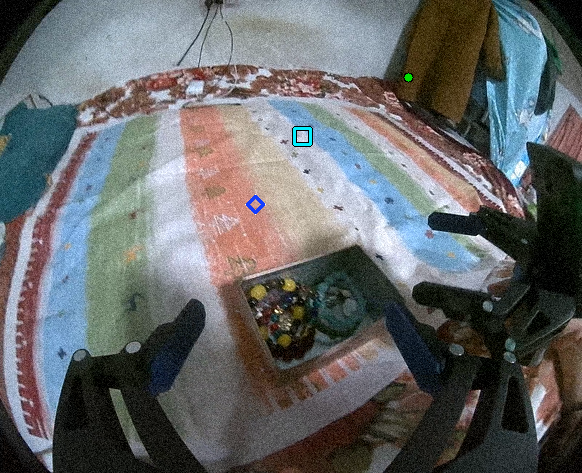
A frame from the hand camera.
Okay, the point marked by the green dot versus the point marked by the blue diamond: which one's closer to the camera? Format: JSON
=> {"result": "point marked by the blue diamond"}
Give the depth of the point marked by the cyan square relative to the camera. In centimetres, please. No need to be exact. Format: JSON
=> {"result_cm": 52}
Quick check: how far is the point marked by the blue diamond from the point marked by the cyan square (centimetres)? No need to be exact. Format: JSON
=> {"result_cm": 28}
